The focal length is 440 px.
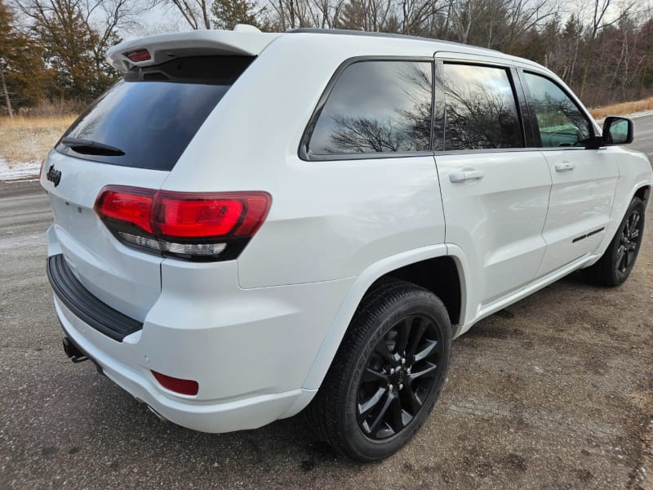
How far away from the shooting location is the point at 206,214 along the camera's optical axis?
1410mm

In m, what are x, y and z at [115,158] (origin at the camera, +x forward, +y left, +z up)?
(1.73, 0.83, 0.34)

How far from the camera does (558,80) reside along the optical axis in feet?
10.2

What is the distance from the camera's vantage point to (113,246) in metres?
1.64

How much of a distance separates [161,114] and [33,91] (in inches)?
1229

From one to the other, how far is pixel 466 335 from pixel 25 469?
2711mm

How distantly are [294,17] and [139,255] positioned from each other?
34.5 metres

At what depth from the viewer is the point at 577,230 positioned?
3.15m

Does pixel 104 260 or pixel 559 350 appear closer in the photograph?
pixel 104 260

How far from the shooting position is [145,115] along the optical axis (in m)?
1.80

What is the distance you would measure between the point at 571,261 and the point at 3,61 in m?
32.0

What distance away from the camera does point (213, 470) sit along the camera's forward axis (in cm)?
199

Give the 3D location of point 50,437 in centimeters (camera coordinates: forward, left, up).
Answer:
(218, 138, -96)

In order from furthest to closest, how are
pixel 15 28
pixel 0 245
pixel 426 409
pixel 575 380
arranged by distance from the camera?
1. pixel 15 28
2. pixel 0 245
3. pixel 575 380
4. pixel 426 409

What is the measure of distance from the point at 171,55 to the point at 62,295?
3.91 ft

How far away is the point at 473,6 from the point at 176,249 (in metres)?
39.4

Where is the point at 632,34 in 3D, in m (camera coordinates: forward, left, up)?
(45.69, -31.89, 21.93)

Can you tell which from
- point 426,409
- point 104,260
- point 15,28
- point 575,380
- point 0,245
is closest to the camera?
point 104,260

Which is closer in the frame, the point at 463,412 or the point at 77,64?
the point at 463,412

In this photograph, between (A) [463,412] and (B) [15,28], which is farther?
(B) [15,28]

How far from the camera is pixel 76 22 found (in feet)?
103

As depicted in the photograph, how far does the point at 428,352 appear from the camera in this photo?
7.11 ft

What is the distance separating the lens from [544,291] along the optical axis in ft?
13.2
